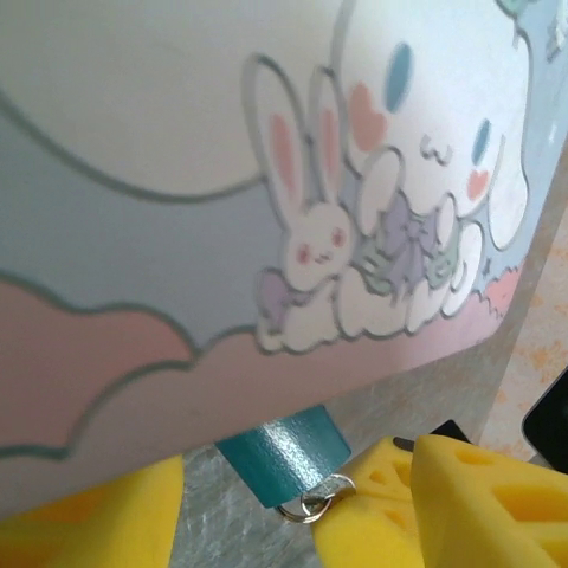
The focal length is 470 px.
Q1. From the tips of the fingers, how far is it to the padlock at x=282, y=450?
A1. 0.004 m

